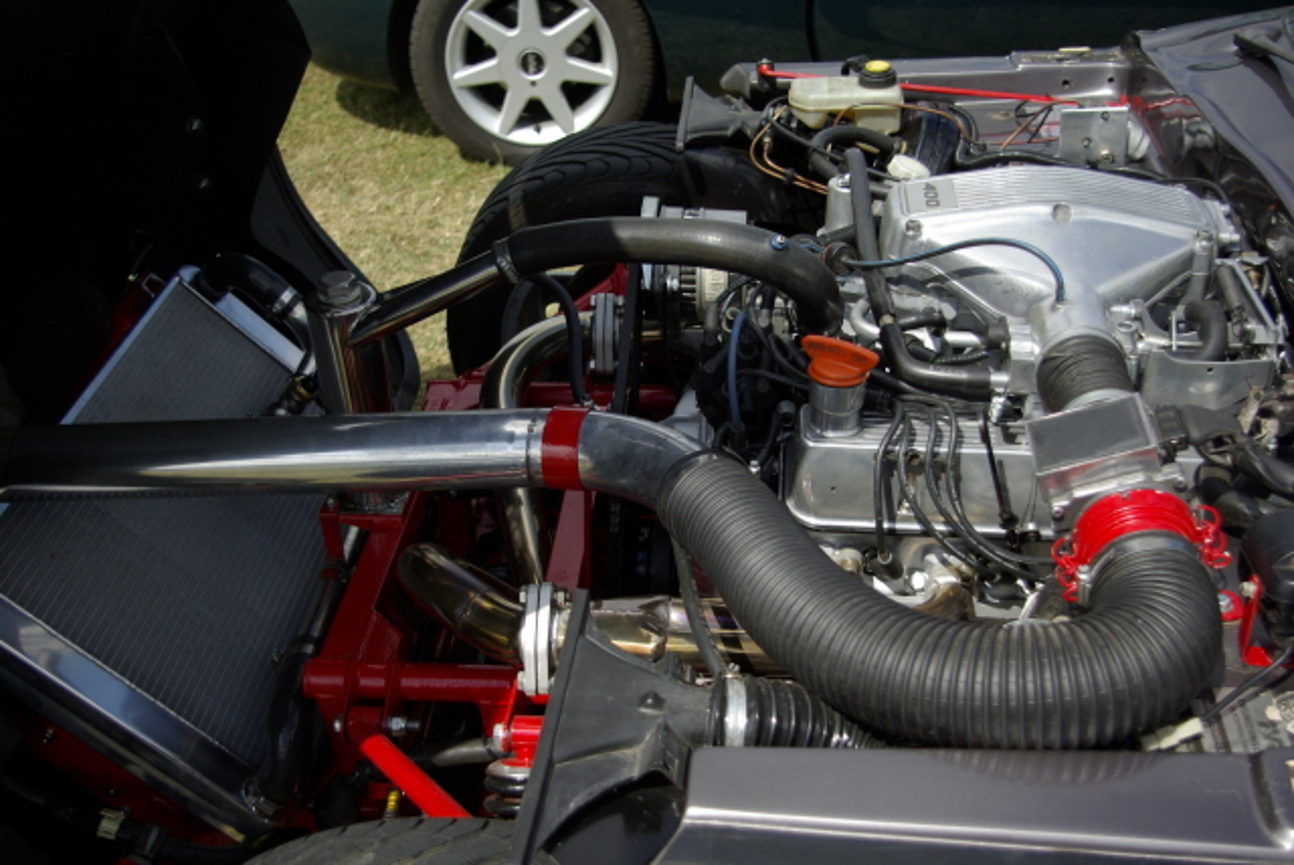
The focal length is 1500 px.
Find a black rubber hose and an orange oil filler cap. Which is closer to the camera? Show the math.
Black rubber hose: pixel (941, 653), depth: about 113.8 cm
Orange oil filler cap: pixel (838, 360), depth: about 137.1 cm
Compare the depths: 113.8 < 137.1
Closer to the camera: black rubber hose
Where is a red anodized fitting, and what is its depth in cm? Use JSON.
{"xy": [1133, 522], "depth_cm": 118.9}
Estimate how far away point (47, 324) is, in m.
1.56
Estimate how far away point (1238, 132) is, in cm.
163.6
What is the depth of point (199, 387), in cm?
173.3
